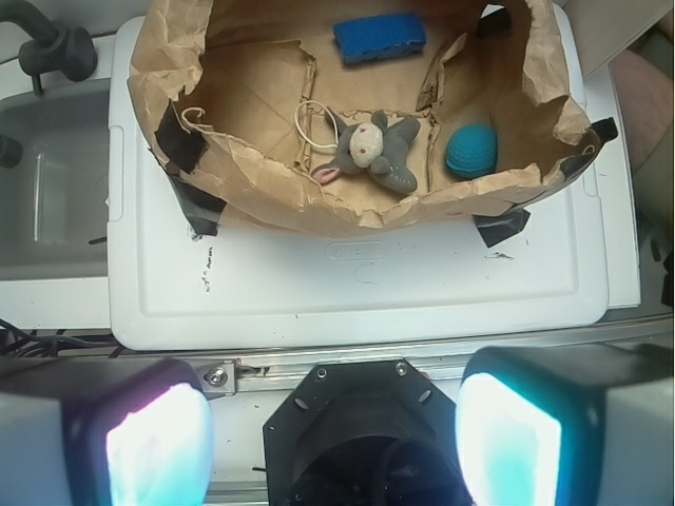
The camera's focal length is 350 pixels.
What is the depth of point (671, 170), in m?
0.305
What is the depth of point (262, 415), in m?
0.275
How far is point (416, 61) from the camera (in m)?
0.287
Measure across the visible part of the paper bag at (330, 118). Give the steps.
Physical size ≈ 22.8 cm
Edges: (138, 118), (586, 118)
Size in pixels = 586 - 138 = 448 px
